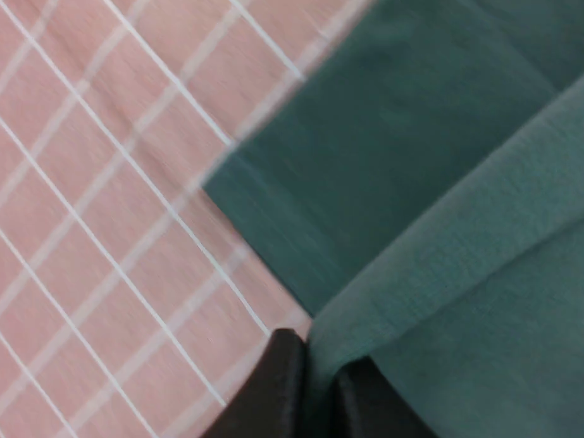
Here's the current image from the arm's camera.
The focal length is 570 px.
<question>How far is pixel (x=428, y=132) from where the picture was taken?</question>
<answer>I'd estimate 23.9 cm.</answer>
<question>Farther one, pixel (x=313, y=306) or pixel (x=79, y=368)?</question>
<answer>Pixel (x=79, y=368) is further away.</answer>
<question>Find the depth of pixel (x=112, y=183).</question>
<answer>About 30.0 cm.</answer>
